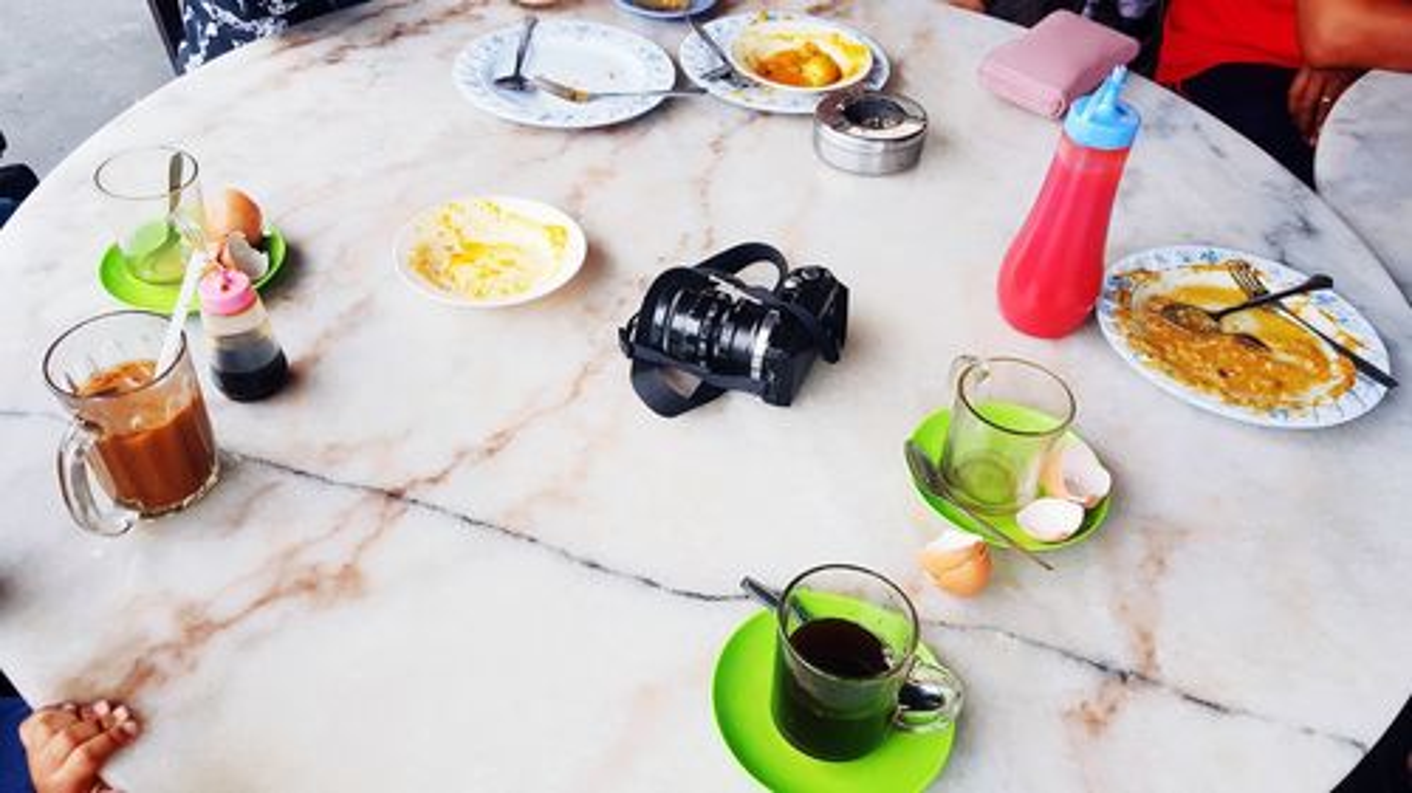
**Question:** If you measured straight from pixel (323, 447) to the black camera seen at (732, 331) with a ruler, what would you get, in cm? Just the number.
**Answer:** 29.0

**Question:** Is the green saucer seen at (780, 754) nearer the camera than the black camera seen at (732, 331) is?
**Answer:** Yes.

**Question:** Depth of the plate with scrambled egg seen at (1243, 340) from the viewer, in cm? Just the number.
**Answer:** 125.6

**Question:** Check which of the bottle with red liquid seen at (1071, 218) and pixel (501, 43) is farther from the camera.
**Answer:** pixel (501, 43)

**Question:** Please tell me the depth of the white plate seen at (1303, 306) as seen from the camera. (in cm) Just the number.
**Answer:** 128.2

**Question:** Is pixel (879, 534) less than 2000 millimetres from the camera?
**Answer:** Yes.

